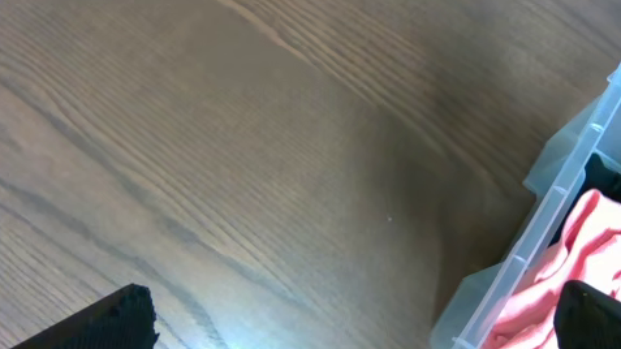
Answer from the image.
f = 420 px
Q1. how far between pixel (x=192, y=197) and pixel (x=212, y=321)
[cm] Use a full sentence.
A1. A straight line from pixel (x=192, y=197) to pixel (x=212, y=321) would be 10.5 cm long.

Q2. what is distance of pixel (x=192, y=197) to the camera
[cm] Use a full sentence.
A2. Pixel (x=192, y=197) is at a depth of 38.2 cm.

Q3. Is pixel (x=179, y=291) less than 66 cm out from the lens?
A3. yes

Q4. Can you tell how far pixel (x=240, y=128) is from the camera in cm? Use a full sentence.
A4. Pixel (x=240, y=128) has a depth from the camera of 39.6 cm.

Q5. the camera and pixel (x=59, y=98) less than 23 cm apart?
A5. no

